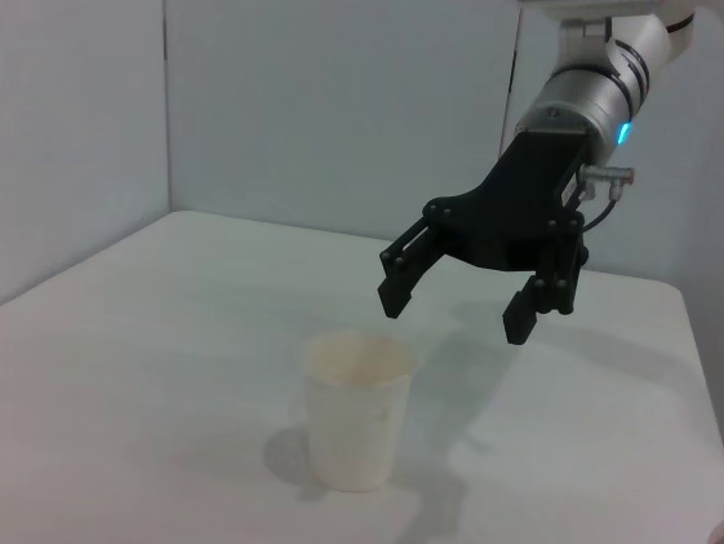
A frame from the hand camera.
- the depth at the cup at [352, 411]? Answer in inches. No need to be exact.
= 18
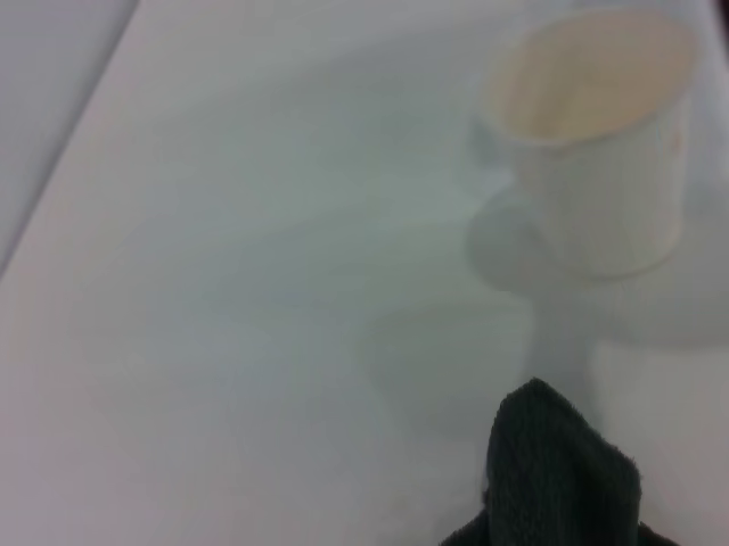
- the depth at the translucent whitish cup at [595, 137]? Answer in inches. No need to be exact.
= 8
